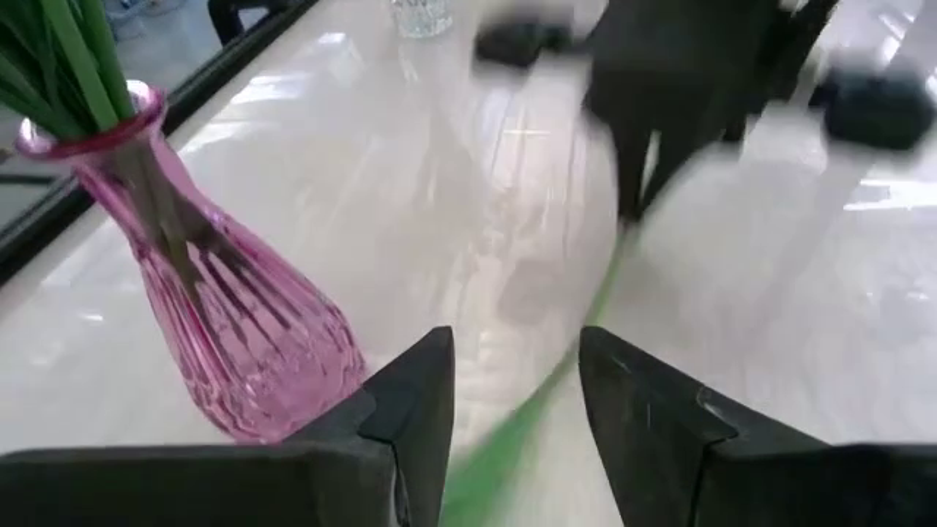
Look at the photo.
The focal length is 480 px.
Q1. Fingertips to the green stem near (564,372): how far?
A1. ~118 mm

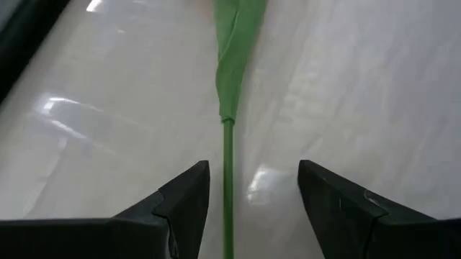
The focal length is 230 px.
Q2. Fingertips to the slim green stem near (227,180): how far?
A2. ~15 mm

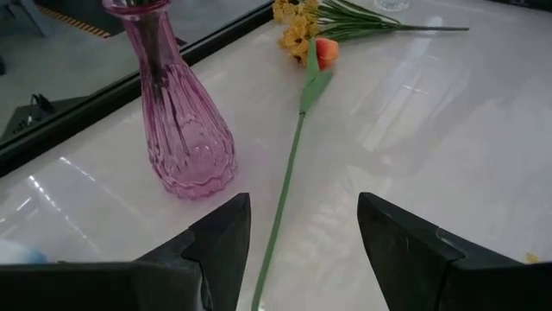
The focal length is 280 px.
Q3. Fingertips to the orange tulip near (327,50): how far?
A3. ~277 mm

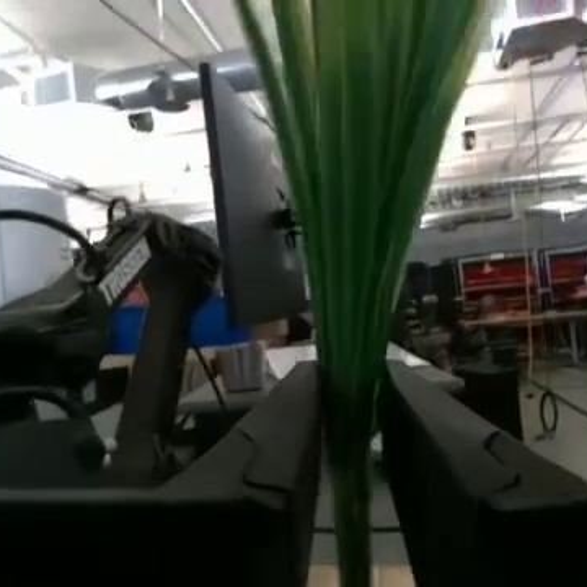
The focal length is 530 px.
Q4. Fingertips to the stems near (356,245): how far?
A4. ~36 mm

